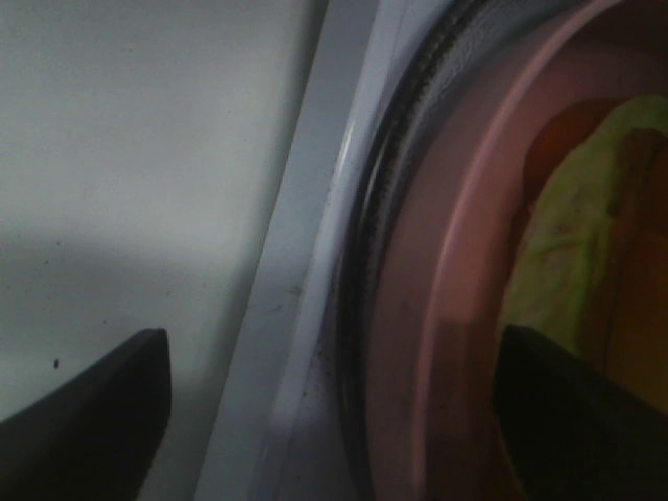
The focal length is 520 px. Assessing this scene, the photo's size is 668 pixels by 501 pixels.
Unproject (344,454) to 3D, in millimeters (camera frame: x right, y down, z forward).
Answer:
(3, 62, 146)

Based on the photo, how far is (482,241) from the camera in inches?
5.87

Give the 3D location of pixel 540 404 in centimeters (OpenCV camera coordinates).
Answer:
(3.9, 3.3, 10.1)

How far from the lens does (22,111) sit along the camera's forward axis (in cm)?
13.4

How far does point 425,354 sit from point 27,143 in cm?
11.2

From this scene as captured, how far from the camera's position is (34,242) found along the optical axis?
13.9 centimetres

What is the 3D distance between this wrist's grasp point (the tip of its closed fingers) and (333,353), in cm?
1.9

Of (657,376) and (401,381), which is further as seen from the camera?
(657,376)

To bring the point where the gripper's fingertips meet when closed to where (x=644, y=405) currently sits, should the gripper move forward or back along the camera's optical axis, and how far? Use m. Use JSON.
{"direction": "back", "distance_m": 0.035}

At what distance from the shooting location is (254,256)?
0.18 m

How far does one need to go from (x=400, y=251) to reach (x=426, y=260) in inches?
0.46

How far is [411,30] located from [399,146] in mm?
33

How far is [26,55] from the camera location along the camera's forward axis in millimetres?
133

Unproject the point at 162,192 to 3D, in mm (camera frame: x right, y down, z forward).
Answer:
(-51, -11, 156)

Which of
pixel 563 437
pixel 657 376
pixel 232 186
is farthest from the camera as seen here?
pixel 232 186

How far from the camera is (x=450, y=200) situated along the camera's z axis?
104 millimetres

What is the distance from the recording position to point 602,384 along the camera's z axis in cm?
9.1

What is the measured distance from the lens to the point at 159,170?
15.5 centimetres

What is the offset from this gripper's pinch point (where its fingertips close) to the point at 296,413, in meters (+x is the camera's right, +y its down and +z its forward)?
(-0.010, 0.016, 0.016)

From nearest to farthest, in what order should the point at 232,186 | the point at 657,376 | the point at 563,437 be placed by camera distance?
the point at 563,437 → the point at 657,376 → the point at 232,186

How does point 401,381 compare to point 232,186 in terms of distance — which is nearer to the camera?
point 401,381

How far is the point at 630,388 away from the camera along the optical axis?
0.14m

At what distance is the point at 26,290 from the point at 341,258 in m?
0.08

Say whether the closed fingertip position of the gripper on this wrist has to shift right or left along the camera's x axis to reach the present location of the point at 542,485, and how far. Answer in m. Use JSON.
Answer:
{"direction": "right", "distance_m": 0.040}

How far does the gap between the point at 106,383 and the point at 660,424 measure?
0.290 feet

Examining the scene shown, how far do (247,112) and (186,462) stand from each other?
4.55 inches
